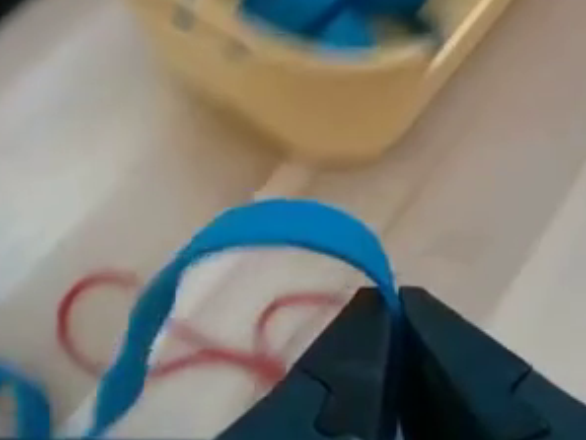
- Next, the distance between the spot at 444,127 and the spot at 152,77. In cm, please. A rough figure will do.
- 12 centimeters
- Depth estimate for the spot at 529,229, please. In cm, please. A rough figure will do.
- 23 centimeters
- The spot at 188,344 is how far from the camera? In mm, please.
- 217 millimeters
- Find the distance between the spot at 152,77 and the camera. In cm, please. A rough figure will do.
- 26 centimeters
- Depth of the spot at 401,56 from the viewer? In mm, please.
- 168 millimeters
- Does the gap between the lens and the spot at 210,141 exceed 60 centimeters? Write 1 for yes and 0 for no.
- 0
